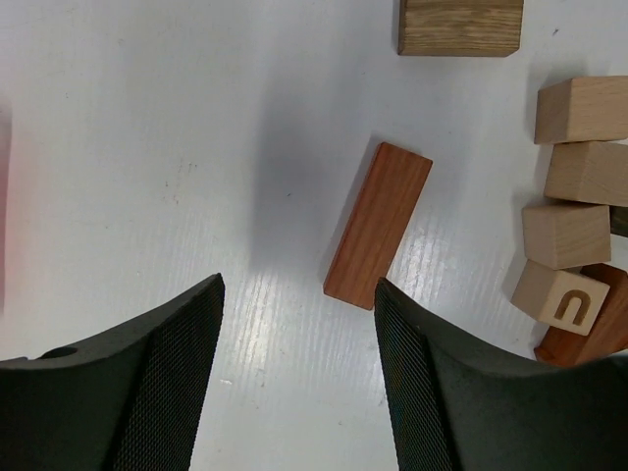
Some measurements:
<question>Would moving the light tan wooden cube @ (563, 299) leftward in the camera view bring it horizontally closer to the thin reddish-brown block @ (397, 174)?</question>
<answer>yes</answer>
<question>Which direction, left or right, would a camera pan that heads toward the light tan wooden cube @ (563, 299)?</question>
<answer>right</answer>
